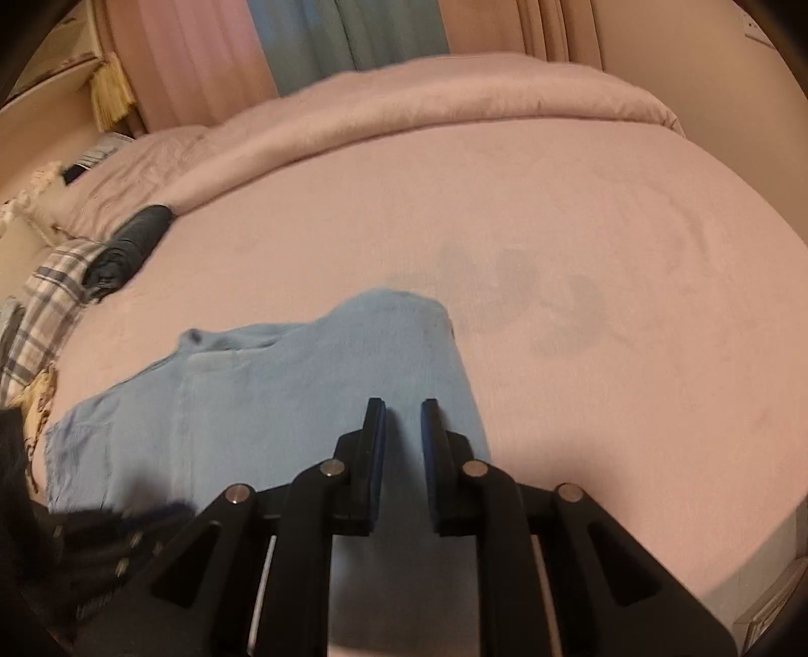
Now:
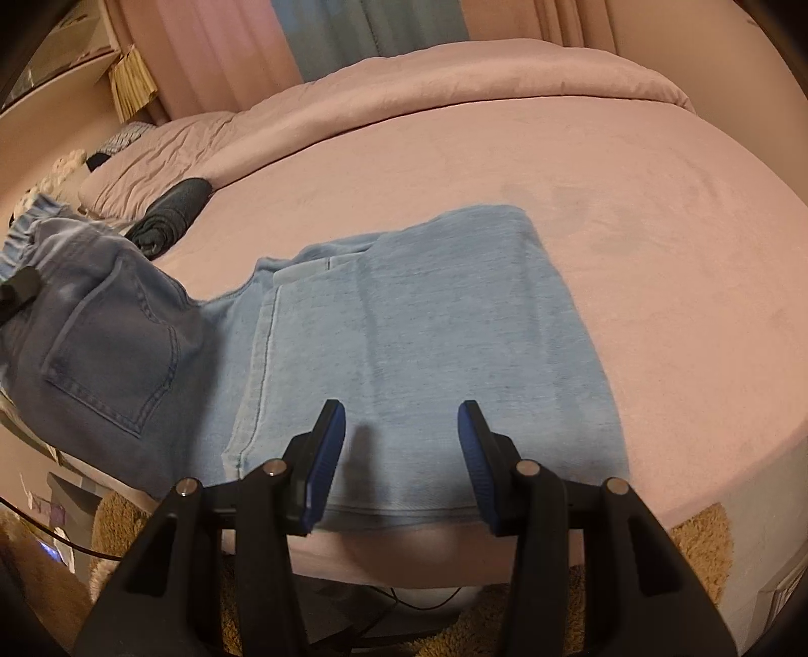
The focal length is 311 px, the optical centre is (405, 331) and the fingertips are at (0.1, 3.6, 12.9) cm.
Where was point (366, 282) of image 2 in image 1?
[265, 386]
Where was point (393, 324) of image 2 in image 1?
[290, 434]
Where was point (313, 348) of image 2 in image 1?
[221, 454]
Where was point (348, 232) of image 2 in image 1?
[263, 315]
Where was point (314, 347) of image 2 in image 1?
[223, 453]
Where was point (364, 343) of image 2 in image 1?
[266, 452]
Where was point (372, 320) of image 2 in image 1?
[273, 427]
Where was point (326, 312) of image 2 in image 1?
[231, 415]
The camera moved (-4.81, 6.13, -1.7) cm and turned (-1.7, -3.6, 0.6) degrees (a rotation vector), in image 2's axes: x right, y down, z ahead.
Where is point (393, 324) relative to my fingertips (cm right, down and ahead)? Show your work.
Match in image 1: (290, 434)
Lens distortion: too large to triangulate
Estimated depth ≈ 17.7 cm
Right of the camera = (x − centre x) × depth ÷ focal length = (393 − 405) × 17.7 ÷ 311 = -0.7 cm
Down from the camera = (y − centre y) × depth ÷ focal length = (324 − 331) × 17.7 ÷ 311 = -0.4 cm
From the fingertips = (right, down, depth) − fingertips = (-0.7, -0.4, 17.7) − (0.1, 3.6, 12.9) = (-0.8, -4.0, 4.8) cm
Between the fingers? no
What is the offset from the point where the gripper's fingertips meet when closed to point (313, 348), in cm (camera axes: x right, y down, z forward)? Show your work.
Match in image 1: (221, 454)
Lens distortion: too large to triangulate
Estimated depth ≈ 18.3 cm
Right of the camera ≈ -5.6 cm
Down from the camera ≈ 1.0 cm
From the fingertips = (right, down, depth) − fingertips = (-5.6, 1.0, 18.3) − (0.1, 3.6, 12.9) = (-5.7, -2.6, 5.4) cm
Between the fingers? no
